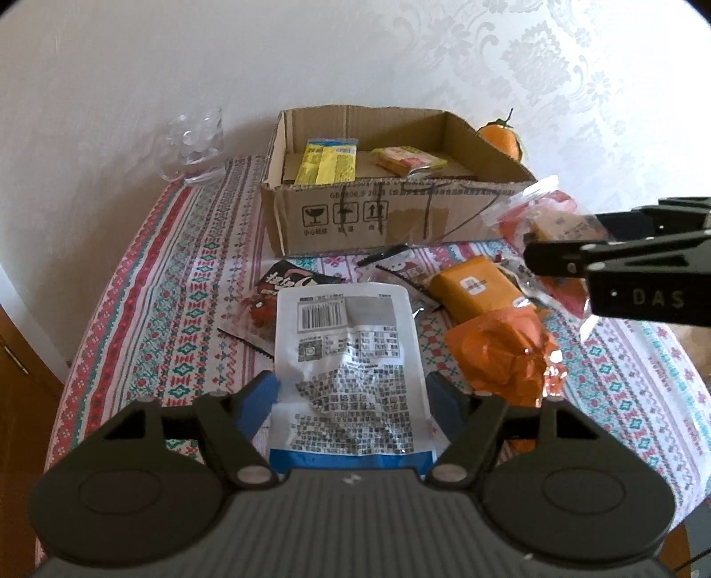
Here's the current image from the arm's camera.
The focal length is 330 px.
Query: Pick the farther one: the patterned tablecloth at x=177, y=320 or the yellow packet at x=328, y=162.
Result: In terms of distance to the camera, between the patterned tablecloth at x=177, y=320 and the yellow packet at x=328, y=162 the larger belongs to the yellow packet.
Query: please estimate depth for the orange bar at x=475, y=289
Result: The camera depth at the orange bar at x=475, y=289 is 224 millimetres.
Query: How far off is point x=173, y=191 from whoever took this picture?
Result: The camera sees point x=173, y=191 at a depth of 396 millimetres.
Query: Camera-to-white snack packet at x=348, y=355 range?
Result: The distance from the camera to the white snack packet at x=348, y=355 is 160 millimetres.
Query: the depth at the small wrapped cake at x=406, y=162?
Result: In camera coordinates, the small wrapped cake at x=406, y=162 has a depth of 357 millimetres.
